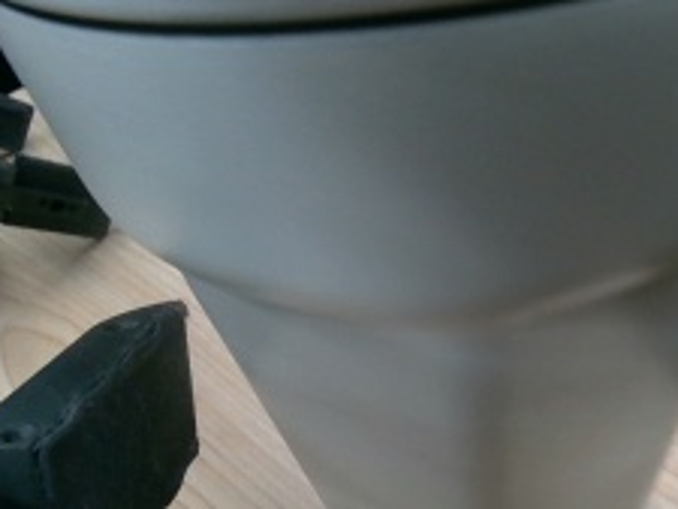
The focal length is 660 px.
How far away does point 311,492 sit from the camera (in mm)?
164

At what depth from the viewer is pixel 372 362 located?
6.9 cm

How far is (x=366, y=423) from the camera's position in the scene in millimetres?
79

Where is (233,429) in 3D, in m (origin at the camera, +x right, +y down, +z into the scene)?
(-0.029, 0.049, 0.184)

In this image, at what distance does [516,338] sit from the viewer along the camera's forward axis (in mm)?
62

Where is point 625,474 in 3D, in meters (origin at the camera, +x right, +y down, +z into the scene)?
(0.045, 0.034, 0.097)

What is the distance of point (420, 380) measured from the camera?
0.07 metres

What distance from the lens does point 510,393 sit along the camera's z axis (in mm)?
69

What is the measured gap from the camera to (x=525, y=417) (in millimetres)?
73

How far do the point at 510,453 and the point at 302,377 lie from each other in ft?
0.09

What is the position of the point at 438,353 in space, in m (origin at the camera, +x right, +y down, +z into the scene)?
(0.010, 0.010, 0.064)

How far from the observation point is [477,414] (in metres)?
0.07

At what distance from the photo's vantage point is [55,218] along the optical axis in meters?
0.23
